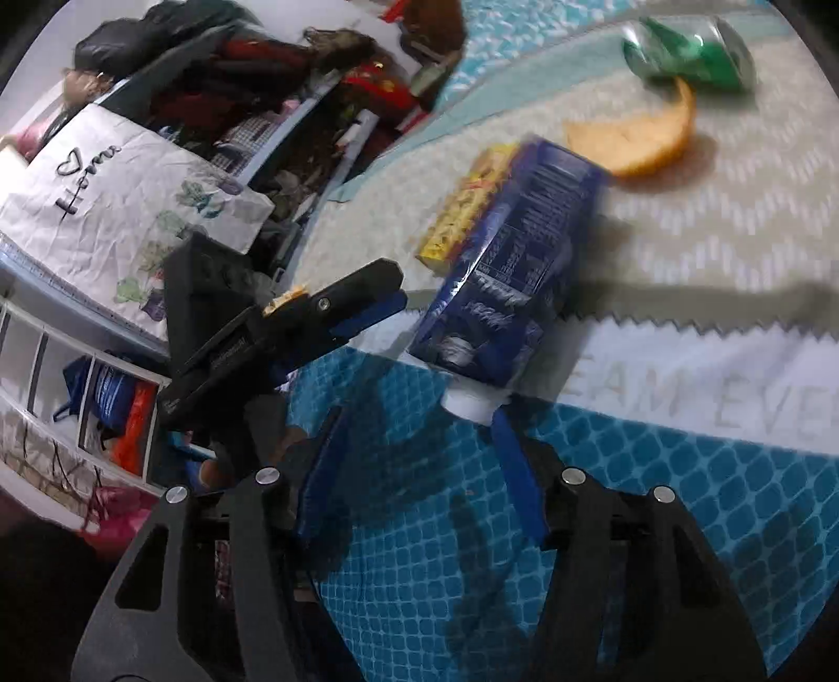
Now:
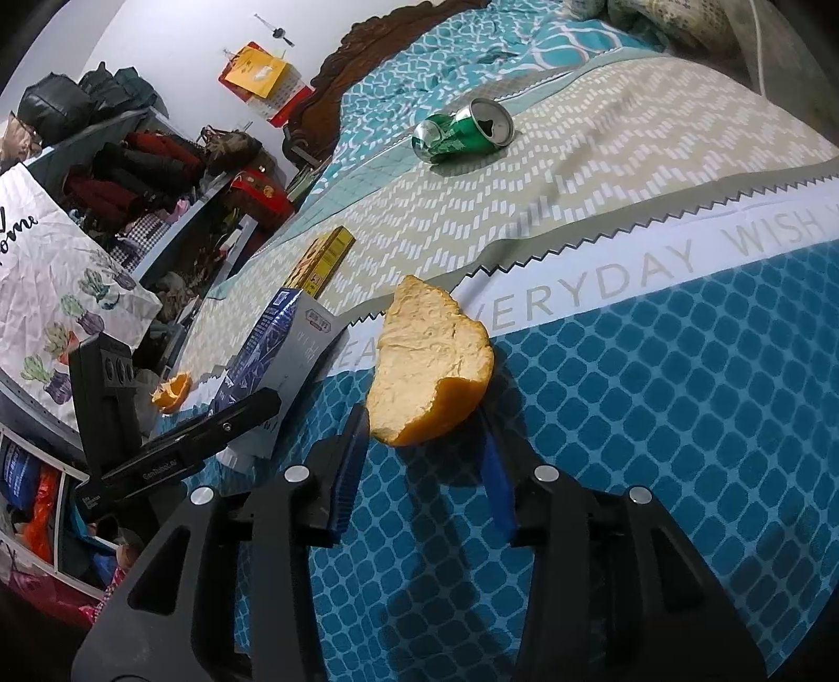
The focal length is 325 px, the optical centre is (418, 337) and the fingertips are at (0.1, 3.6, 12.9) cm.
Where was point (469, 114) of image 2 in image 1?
[718, 38]
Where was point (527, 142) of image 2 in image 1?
[781, 103]
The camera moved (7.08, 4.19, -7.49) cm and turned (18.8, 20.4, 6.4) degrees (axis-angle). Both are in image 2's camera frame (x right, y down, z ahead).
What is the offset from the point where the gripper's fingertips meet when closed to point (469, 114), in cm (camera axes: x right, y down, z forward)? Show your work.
Match in image 1: (718, 38)
Lens distortion: too large to triangulate
Depth ~ 23.9 cm
Right of the camera ~ 4.6 cm
Down from the camera ~ -20.0 cm
From the fingertips = (right, down, depth) - fingertips = (4.6, -20.0, 23.9) - (0.1, 3.6, 12.9) = (4.5, -23.6, 11.0) cm
Between the fingers? no
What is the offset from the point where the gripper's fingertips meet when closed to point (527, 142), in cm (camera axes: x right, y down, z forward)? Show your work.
Match in image 1: (781, 103)
Lens distortion: too large to triangulate
Depth ~ 23.8 cm
Right of the camera ~ 9.7 cm
Down from the camera ~ -17.2 cm
From the fingertips = (right, down, depth) - fingertips = (9.7, -17.2, 23.8) - (0.1, 3.6, 12.9) = (9.6, -20.8, 10.9) cm
Between the fingers? no
